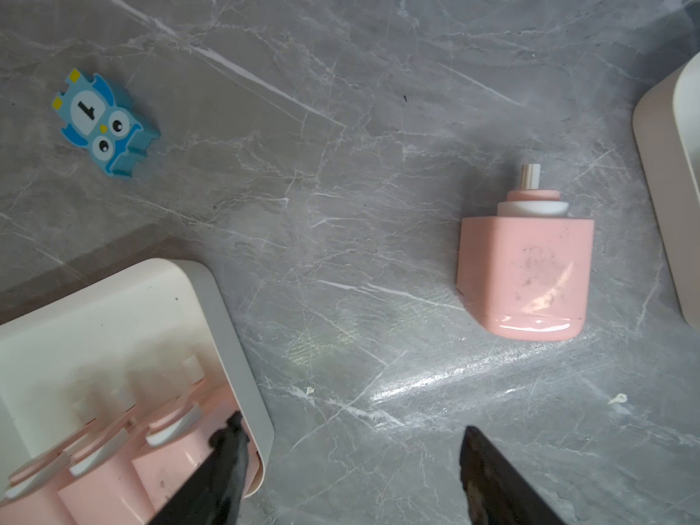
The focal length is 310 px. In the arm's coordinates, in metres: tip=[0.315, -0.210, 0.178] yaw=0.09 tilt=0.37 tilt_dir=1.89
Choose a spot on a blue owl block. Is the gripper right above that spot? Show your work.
Blue owl block: at (105, 123)
Spot straight below the gripper: (375, 311)
Offset right in the picture ≈ -0.204 m
Offset up in the picture ≈ 0.138 m
Picture right, in the arm's axes = (cos(yaw), sin(yaw)) = (cos(0.09), sin(0.09)) = (0.996, 0.090)
Picture up, in the arm's axes = (-sin(yaw), cos(yaw)) = (-0.090, 0.996)
Move = offset right × picture right + offset up × picture up = -0.204 × (0.996, 0.090) + 0.138 × (-0.090, 0.996) = (-0.216, 0.119) m
Target = tip + move = (0.315, -0.210) + (-0.216, 0.119) = (0.099, -0.091) m
Length of the move = √((-0.216)² + 0.119²) = 0.247 m
Lined up (within 0.02 m)? 0.247 ≥ 0.02, so no
